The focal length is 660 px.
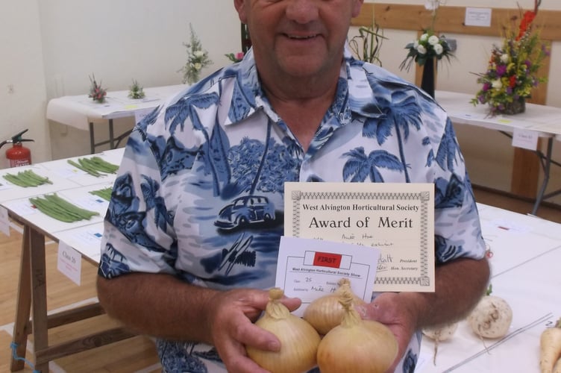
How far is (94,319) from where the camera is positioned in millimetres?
3375

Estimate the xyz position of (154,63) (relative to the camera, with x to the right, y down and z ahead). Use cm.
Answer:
(-117, -113, 605)

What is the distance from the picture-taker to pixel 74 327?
3.30 metres

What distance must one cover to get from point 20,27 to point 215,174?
14.8 feet

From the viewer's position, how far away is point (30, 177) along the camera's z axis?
2.96 metres

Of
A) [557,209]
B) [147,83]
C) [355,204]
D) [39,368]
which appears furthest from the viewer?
[147,83]

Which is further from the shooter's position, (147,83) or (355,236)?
(147,83)

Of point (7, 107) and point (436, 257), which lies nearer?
point (436, 257)

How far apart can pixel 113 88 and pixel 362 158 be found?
5.04 meters

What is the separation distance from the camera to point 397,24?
6.02 meters

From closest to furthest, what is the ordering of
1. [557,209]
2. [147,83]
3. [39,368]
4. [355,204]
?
[355,204] → [39,368] → [557,209] → [147,83]

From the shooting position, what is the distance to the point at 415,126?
43.4 inches

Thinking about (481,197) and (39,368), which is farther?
(481,197)

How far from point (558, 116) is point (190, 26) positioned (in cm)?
344

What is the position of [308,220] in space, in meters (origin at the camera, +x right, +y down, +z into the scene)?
(0.04, 0.05, 1.02)

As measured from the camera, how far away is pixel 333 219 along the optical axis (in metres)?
1.03

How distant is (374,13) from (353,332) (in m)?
5.69

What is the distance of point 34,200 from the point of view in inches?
105

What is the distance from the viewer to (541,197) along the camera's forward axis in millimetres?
4227

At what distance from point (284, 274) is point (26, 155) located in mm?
4397

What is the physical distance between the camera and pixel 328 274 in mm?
1002

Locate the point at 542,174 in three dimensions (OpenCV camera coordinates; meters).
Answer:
(2.04, -0.10, 5.10)

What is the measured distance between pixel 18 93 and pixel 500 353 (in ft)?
14.8
